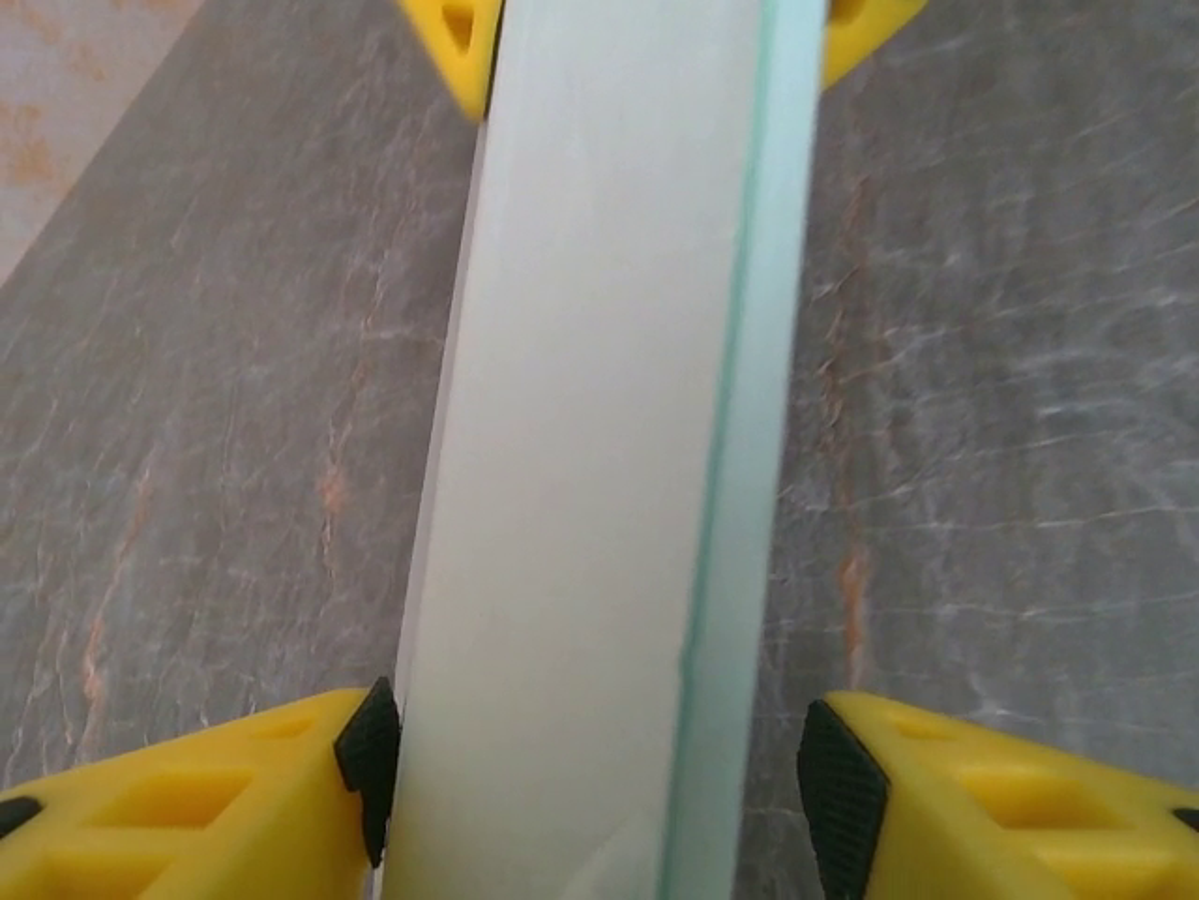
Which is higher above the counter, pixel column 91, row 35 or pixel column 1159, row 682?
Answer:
pixel column 91, row 35
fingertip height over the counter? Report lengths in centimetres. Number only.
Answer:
8.1
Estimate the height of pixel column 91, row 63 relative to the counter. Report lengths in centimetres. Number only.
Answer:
2.7
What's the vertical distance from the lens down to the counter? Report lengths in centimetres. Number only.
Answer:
17.2
